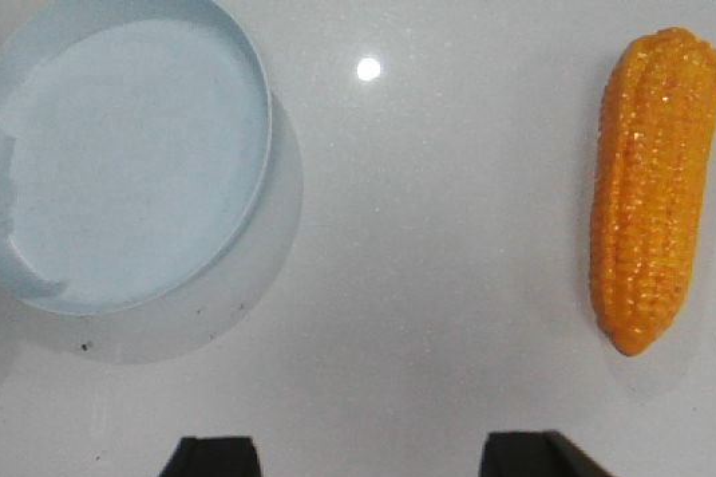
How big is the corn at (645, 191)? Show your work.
Actual size: about 13.3 cm
Endpoints: (619, 349), (673, 29)
Apparent size = sqrt((673 - 619)^2 + (349 - 29)^2) = 325 px
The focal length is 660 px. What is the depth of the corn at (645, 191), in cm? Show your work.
Distance from the camera = focal length * actual size / apparent size = 660 * 13.3 / 325 = 27.0 cm
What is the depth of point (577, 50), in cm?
32.0
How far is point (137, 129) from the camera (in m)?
0.362
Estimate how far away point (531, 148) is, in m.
0.315
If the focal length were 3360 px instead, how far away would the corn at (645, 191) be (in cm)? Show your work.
Distance from the camera = focal length * actual size / apparent size = 3360 * 13.3 / 325 = 137.5 cm
